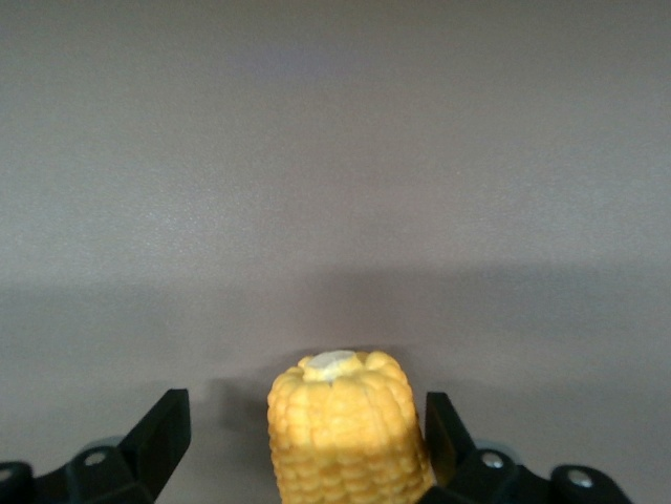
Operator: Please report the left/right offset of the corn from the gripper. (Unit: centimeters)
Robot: Right 1.2cm.
